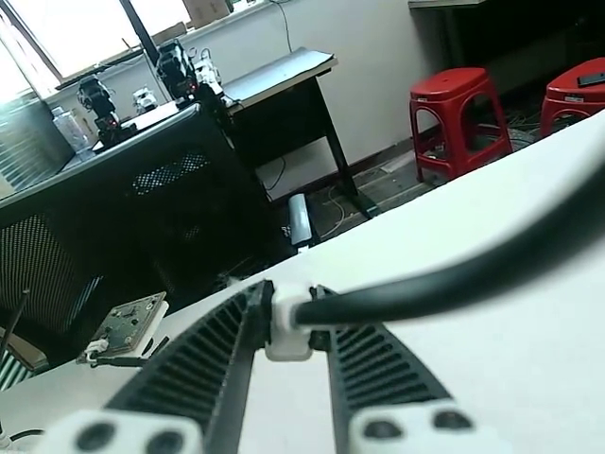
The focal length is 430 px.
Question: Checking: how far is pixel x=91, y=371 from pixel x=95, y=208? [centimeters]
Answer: approximately 18.2 cm

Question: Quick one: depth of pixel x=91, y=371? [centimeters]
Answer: approximately 45.4 cm

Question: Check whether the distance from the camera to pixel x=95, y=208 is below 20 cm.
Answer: no

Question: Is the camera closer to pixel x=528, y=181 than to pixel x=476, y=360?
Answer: no

